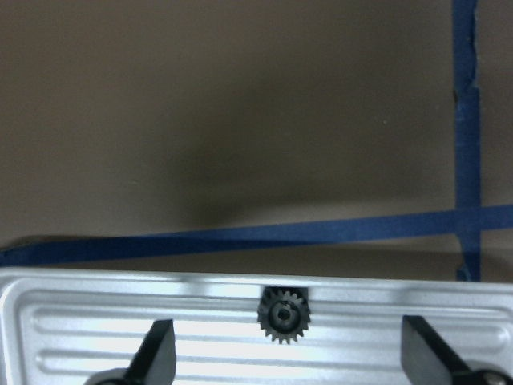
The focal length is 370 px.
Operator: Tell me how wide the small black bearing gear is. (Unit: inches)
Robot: 0.8
